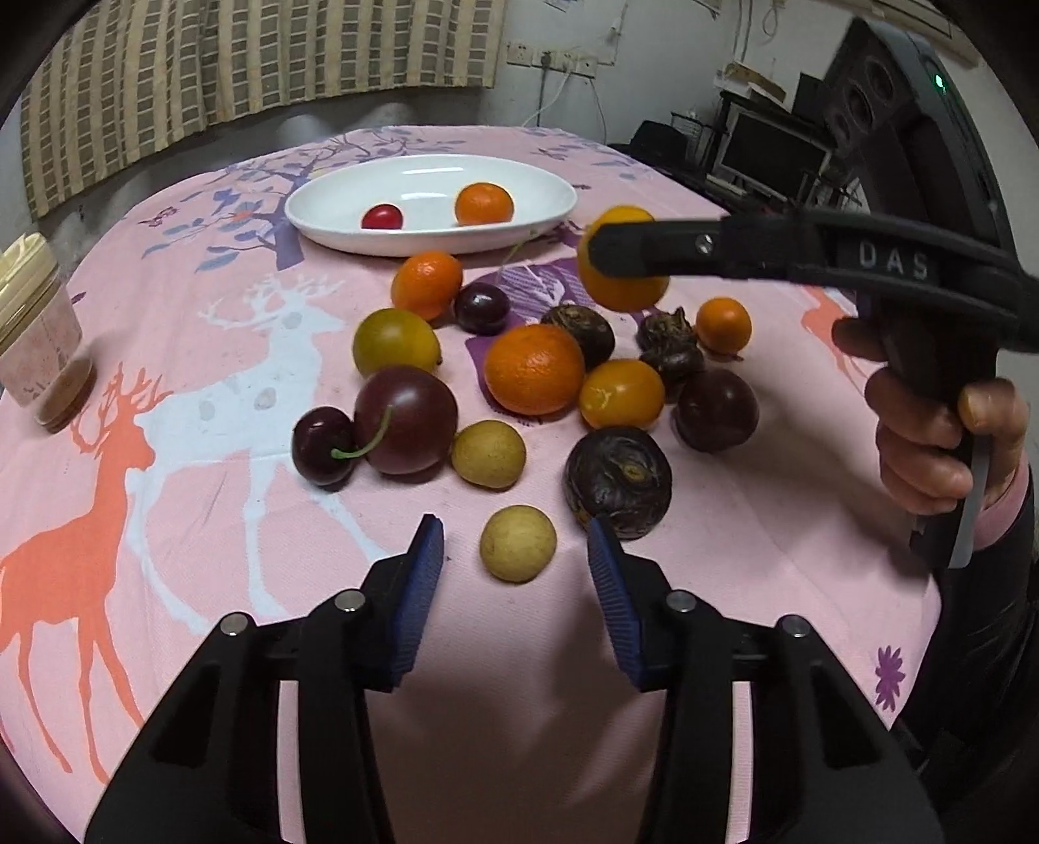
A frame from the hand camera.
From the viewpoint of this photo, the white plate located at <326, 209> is 30cm away.
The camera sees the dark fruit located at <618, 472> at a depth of 14cm.
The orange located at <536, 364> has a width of 4cm.
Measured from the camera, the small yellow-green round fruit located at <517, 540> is 12cm away.
